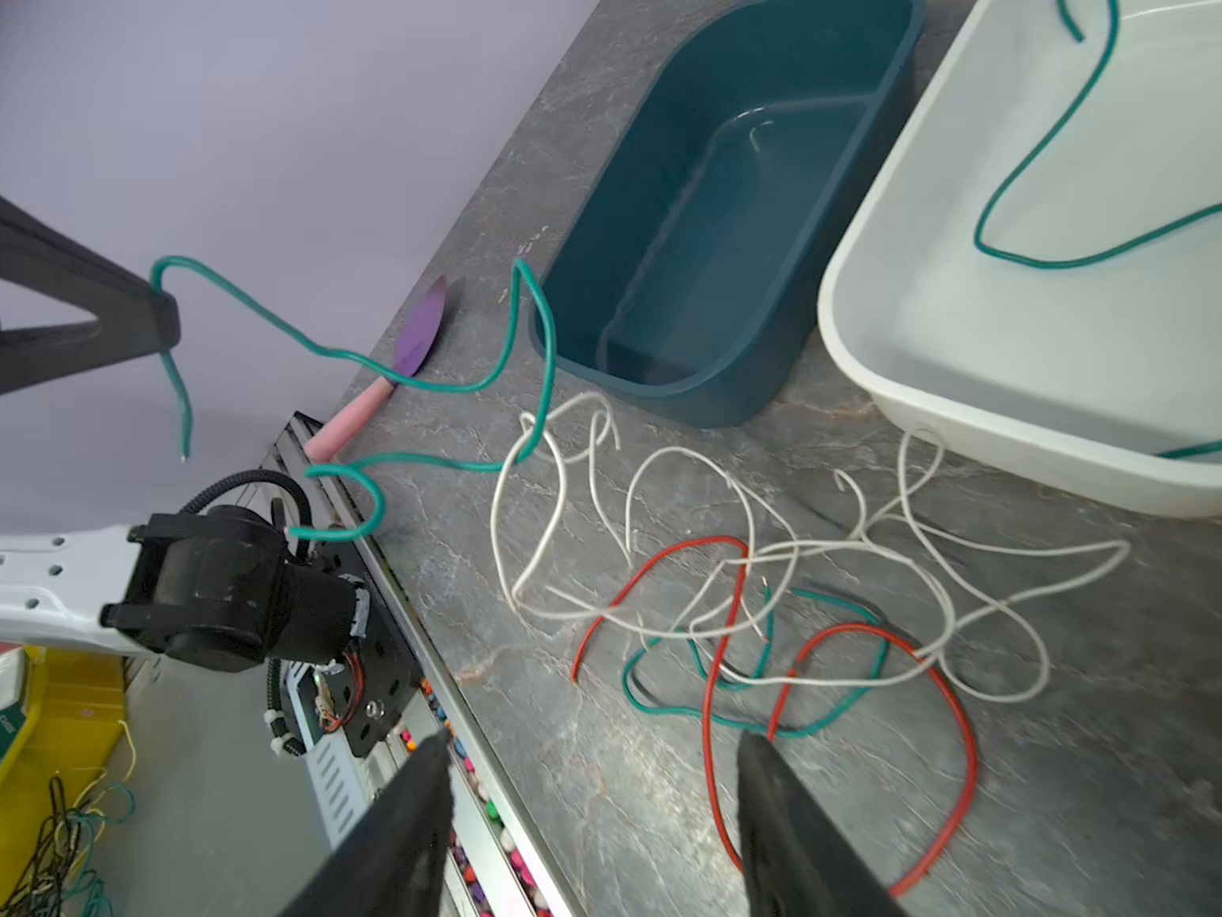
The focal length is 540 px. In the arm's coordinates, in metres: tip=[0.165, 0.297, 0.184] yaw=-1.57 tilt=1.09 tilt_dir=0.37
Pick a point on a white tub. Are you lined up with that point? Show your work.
White tub: at (1064, 372)
Going straight down, the gripper lands at: (827, 769)
Gap right in the image: about 0.123 m
Gap up in the image: about 0.132 m
Image right, in the arm's axes = (cos(yaw), sin(yaw)) = (cos(-1.57), sin(-1.57)) = (0.001, -1.000)
Image up, in the arm's axes = (-sin(yaw), cos(yaw)) = (1.000, 0.001)
Move = gap right * image right + gap up * image up = 0.123 * (0.001, -1.000) + 0.132 * (1.000, 0.001) = (0.132, -0.123) m
Goal = tip + move = (0.165, 0.297) + (0.132, -0.123) = (0.297, 0.174) m
Length of the move = sqrt(0.132^2 + (-0.123)^2) = 0.180 m
Lined up (within 0.02 m)? 0.180 >= 0.02, so no
